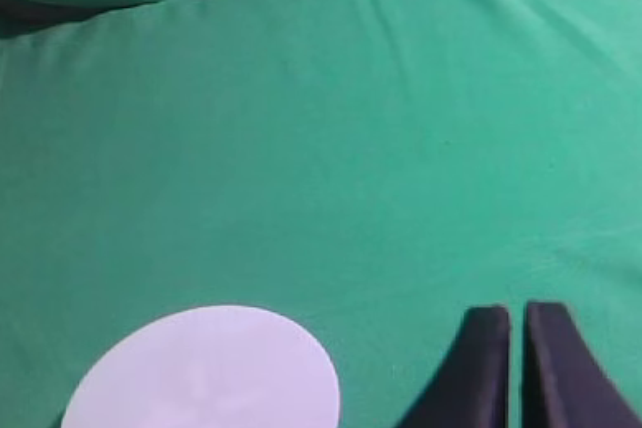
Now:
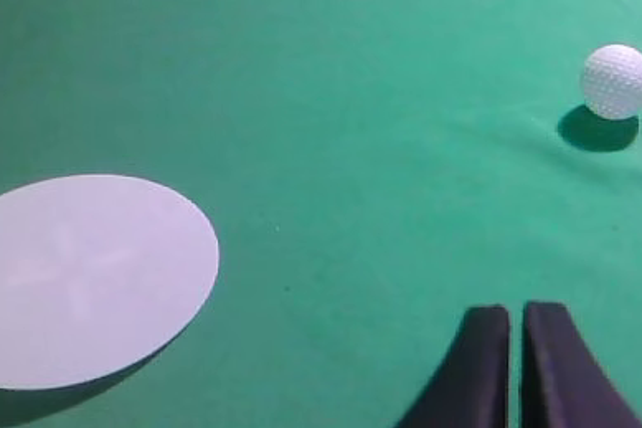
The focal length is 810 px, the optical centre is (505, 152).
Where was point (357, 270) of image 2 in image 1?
hidden
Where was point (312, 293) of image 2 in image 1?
out of view
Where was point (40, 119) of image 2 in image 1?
[167, 237]
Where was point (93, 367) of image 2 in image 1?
out of view
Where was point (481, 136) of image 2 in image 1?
[589, 265]
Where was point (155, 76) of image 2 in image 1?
[272, 189]
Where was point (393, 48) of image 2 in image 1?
[498, 159]
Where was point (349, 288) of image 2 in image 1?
out of view
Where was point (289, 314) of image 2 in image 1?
out of view
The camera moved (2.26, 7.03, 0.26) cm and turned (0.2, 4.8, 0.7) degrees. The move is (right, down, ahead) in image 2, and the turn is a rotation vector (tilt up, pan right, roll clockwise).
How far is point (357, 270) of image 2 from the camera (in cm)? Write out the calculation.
In image 1: hidden, so can't triangulate
Depth by eye ≈ 36.4 cm
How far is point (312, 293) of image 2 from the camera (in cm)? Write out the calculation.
In image 1: out of view, so can't triangulate
Depth by eye ≈ 35.4 cm
